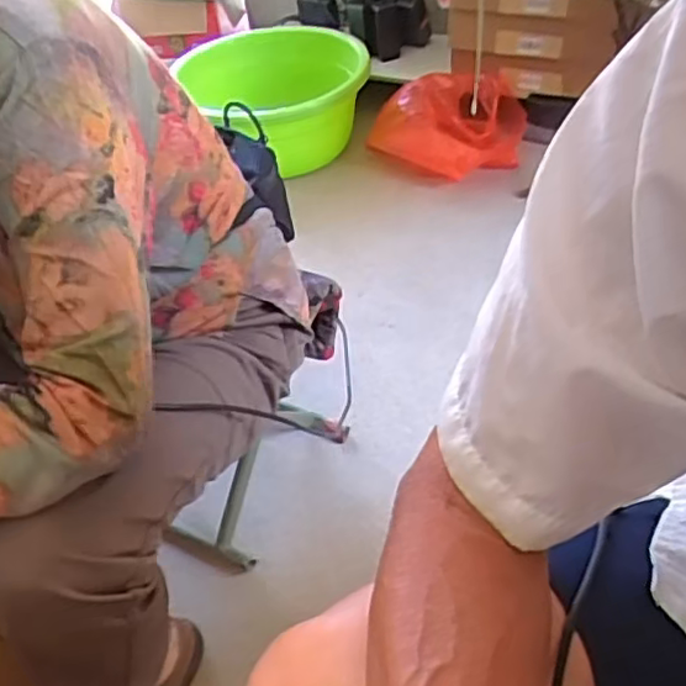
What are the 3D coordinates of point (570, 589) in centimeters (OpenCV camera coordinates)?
(13.0, 14.0, 41.9)

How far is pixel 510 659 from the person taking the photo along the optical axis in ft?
1.029

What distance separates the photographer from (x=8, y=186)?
47.3cm

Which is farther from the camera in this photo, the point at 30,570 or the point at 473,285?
the point at 473,285

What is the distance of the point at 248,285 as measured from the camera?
0.725 m

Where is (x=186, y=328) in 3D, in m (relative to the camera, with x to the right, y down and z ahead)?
(-0.149, -0.014, 0.701)

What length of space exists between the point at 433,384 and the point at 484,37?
0.733 m

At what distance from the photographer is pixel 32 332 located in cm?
49.1

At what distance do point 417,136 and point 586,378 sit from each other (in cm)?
127.4

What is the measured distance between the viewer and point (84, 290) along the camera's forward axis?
478 millimetres

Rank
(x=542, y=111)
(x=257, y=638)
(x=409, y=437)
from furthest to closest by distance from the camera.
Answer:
(x=542, y=111), (x=409, y=437), (x=257, y=638)

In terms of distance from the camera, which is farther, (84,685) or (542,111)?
(542,111)

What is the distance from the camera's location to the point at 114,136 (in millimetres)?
495

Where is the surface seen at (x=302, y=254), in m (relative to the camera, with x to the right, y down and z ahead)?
(-0.073, -0.161, 1.339)

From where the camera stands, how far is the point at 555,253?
0.288 m

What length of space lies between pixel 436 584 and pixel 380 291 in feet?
3.282

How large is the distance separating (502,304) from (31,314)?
0.327m

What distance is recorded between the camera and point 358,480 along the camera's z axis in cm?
105.2

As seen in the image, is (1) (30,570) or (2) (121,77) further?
(2) (121,77)

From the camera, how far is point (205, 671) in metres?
0.879

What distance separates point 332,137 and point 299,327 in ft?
2.872

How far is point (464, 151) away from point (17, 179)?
1.100 m

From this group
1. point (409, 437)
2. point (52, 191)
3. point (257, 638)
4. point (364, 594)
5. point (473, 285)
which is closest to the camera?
point (364, 594)
